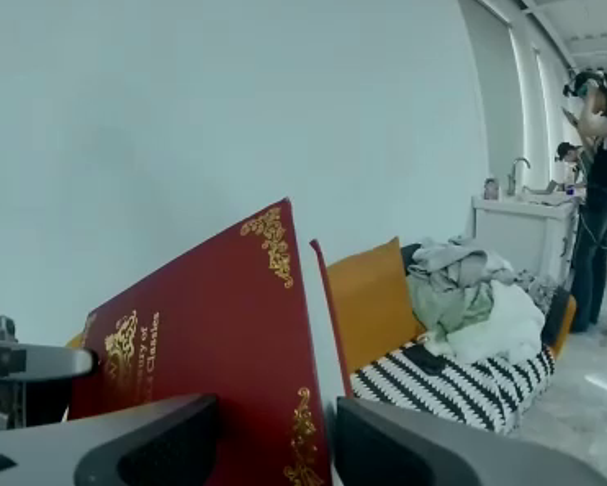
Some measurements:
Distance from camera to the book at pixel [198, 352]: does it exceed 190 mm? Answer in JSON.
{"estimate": false}
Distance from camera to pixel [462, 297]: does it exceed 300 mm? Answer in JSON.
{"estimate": true}
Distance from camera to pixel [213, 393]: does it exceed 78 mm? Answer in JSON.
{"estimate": true}
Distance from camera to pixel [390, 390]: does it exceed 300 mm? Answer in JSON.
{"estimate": true}
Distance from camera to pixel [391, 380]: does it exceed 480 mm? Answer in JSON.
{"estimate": true}
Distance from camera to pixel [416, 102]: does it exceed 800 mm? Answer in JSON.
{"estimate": true}
